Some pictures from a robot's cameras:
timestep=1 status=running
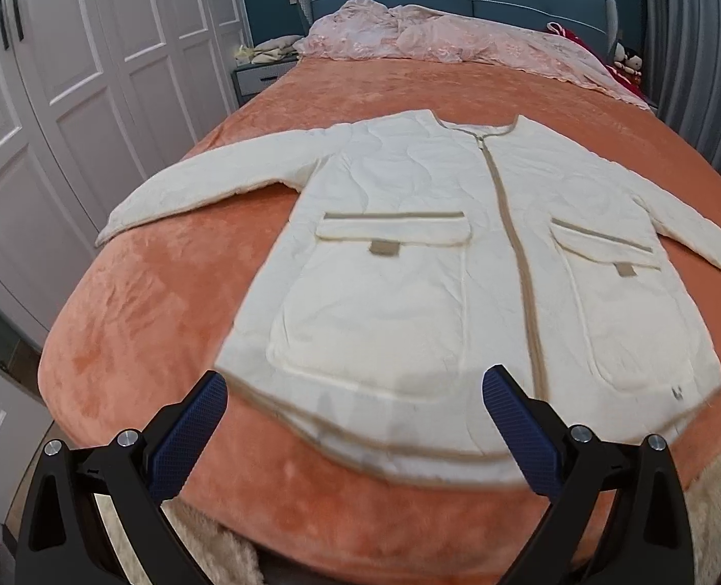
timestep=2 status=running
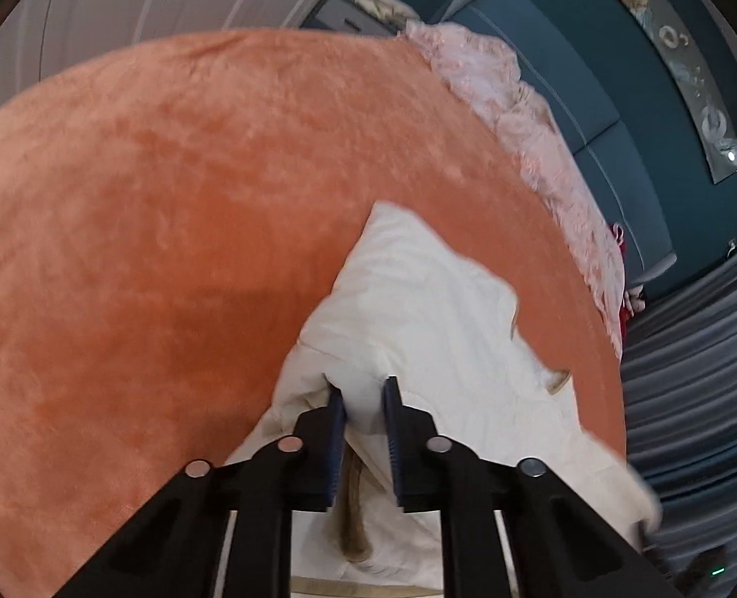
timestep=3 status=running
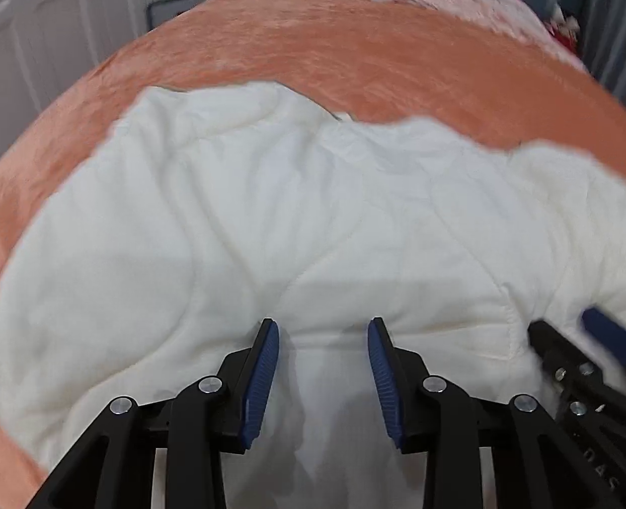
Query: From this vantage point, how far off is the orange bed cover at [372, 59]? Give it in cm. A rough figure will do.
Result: ~40 cm
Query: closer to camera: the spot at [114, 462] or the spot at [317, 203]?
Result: The spot at [114, 462]
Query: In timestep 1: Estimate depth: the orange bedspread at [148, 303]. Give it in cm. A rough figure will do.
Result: ~29 cm
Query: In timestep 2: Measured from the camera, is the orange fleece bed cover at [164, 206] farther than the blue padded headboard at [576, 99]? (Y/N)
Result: N
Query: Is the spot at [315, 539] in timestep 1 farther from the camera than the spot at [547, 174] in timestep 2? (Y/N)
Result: N
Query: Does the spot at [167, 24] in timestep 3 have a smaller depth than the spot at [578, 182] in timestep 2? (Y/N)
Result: Y
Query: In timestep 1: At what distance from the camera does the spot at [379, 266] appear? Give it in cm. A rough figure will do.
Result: ~28 cm
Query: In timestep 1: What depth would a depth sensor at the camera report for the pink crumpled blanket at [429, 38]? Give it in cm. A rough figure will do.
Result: ~98 cm
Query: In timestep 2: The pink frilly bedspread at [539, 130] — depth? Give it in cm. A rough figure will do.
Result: ~91 cm
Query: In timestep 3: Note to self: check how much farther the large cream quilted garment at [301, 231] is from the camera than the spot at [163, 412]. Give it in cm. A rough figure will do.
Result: ~7 cm
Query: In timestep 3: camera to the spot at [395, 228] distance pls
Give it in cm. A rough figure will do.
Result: ~15 cm
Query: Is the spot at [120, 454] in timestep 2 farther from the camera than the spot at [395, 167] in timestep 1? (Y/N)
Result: N
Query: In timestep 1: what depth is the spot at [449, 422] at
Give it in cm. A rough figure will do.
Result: ~19 cm
